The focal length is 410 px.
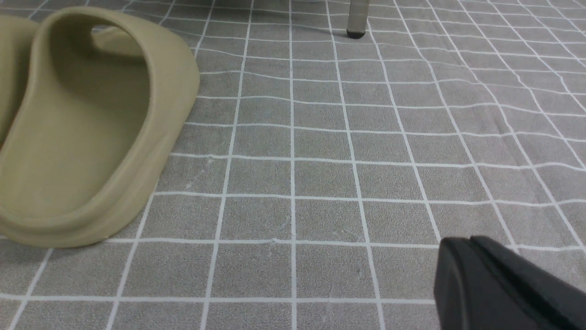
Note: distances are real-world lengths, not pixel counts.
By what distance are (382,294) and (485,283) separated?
0.538 feet

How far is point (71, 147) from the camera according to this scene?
0.291m

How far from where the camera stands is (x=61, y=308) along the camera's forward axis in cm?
22.5

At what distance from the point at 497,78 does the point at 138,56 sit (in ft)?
1.165

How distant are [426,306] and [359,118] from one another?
179 mm

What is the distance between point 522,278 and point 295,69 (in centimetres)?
35.4

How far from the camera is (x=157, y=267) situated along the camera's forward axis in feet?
0.810

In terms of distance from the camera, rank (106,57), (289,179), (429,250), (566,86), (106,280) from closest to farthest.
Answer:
(106,280) < (429,250) < (289,179) < (106,57) < (566,86)

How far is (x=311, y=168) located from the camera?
1.039 feet

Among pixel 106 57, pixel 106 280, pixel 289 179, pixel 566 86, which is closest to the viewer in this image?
pixel 106 280

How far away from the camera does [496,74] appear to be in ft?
1.435

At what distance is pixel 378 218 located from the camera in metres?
0.287

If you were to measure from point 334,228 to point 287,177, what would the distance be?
57 millimetres

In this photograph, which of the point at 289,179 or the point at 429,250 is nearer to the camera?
the point at 429,250

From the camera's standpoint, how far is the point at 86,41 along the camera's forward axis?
354 millimetres

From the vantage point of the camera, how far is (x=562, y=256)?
27.5cm

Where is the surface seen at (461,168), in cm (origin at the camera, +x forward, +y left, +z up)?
(32.9, -12.6, 0.3)

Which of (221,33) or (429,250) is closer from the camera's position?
(429,250)

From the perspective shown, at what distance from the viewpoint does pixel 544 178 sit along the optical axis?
32.8cm

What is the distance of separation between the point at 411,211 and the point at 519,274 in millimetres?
205

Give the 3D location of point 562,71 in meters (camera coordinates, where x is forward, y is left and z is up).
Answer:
(0.452, -0.283, 0.110)

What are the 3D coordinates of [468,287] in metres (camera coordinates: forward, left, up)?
(0.088, -0.035, -0.024)
